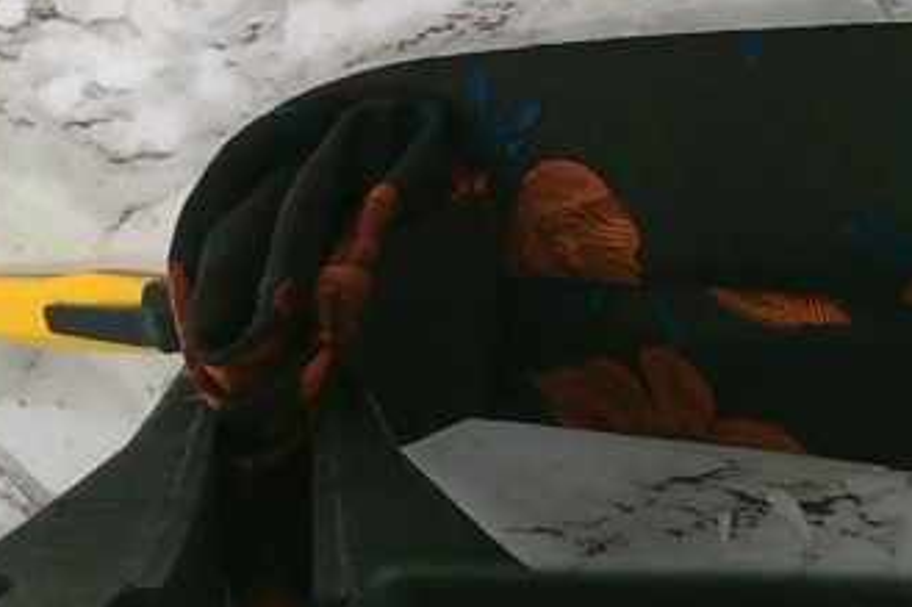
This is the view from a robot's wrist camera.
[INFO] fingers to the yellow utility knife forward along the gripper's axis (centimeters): 4.2
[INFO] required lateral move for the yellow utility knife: left
